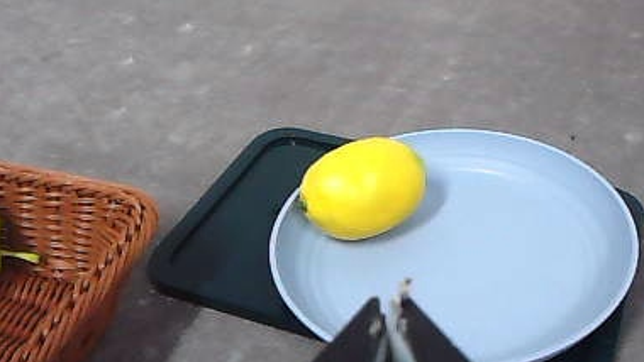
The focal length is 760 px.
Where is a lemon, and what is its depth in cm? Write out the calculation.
Position in the image: (363, 188)
Endpoints: (308, 215), (420, 159)
Span in pixels = sqrt((420 - 308)^2 + (215 - 159)^2) = 125 px
True span: about 7.2 cm
Depth = focal length * true span / span in pixels = 760 * 7.2 / 125 = 43.8 cm
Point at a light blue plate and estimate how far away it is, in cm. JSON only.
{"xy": [517, 249], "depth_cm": 43.6}
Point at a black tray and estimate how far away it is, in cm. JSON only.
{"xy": [212, 264], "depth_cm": 44.7}
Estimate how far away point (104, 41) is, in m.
0.70
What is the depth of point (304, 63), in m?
0.64
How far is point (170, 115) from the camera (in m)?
0.59
